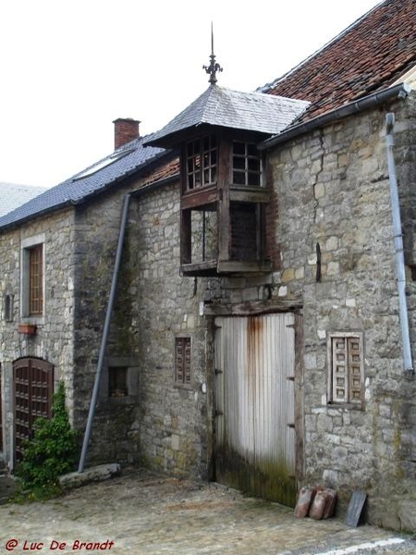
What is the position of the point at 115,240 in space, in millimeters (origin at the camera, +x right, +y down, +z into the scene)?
(-1587, -640, 12352)

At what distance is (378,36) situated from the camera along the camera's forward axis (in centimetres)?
1045

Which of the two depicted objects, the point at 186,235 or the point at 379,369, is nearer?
the point at 379,369

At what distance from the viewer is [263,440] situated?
9227mm

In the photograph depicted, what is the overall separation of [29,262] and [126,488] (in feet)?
17.6

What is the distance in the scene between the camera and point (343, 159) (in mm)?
8086

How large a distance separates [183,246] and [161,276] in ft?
6.32

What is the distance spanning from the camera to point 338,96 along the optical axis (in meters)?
8.72

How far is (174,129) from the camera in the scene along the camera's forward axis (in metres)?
9.13

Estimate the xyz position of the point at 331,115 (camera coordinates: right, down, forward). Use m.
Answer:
(1.36, -1.79, 7.98)

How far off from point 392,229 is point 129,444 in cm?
662

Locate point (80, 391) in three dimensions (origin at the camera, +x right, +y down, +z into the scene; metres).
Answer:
(-2.08, 1.87, 11.84)

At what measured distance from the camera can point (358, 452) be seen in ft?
25.2

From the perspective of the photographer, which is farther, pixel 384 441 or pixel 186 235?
pixel 186 235

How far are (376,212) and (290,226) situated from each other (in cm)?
143

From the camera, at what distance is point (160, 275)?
11719 mm

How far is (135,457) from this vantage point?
12.2 m

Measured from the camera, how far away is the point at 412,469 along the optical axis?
23.1 feet

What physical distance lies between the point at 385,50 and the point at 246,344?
4.22 m

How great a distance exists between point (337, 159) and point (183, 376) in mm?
4446

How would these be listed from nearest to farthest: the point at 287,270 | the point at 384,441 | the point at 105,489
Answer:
the point at 384,441 < the point at 287,270 < the point at 105,489

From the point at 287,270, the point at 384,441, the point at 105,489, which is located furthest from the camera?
the point at 105,489

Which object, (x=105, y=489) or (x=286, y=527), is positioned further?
(x=105, y=489)
